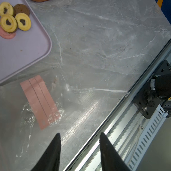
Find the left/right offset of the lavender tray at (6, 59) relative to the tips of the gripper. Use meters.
0.151 meters left

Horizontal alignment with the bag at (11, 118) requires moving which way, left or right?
left

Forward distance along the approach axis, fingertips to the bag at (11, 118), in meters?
0.075 meters

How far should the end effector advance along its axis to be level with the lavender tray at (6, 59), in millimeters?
132 millimeters

